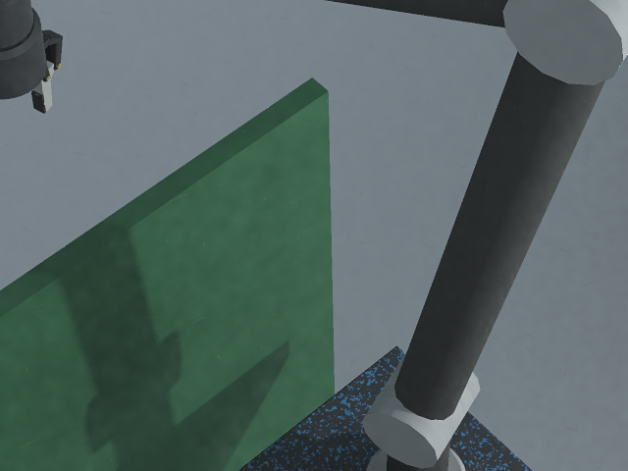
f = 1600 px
From where the picture was taken, the spot at pixel column 356, row 94 is about 2.6 metres away.
From the camera's viewpoint, the closer of the spot at pixel column 474, row 206 and the spot at pixel column 406, row 440 is the spot at pixel column 474, row 206.
The real-world distance between the spot at pixel column 406, row 440 and the spot at pixel column 226, row 86 is approximately 1.4 metres.
The vector from the spot at pixel column 474, row 206 to the spot at pixel column 215, row 415 has a length of 0.6 metres.
